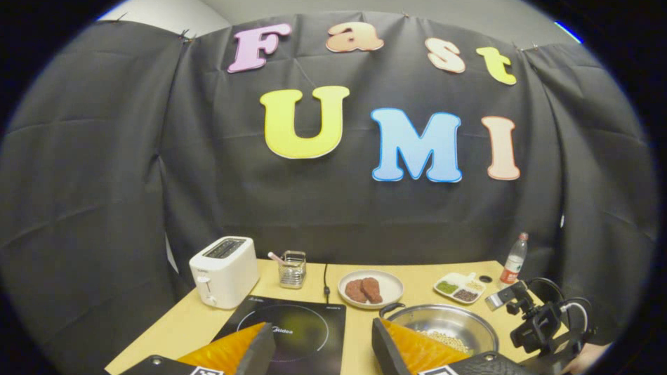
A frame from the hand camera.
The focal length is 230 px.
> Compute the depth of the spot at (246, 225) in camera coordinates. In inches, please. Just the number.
37
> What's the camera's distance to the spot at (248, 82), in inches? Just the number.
34
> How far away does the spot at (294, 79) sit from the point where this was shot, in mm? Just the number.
855
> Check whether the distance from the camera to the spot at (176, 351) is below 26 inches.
Yep
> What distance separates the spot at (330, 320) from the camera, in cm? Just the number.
47
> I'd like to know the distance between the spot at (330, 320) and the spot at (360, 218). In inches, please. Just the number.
20
